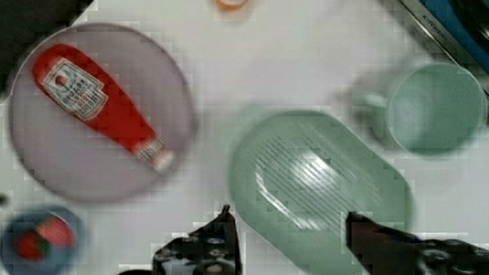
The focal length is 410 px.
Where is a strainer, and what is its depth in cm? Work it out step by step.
Position in the image: (312, 189)
Edges: (272, 243), (360, 140)
Apparent size = sqrt((360 - 272)^2 + (243 - 140)^2) = 135 px
Actual size ≈ 18.6 cm
Depth = focal length * actual size / apparent size = 410 * 18.6 / 135 = 56.5 cm
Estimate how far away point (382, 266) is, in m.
0.152
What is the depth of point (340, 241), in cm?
55.5
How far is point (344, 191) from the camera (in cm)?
56.1
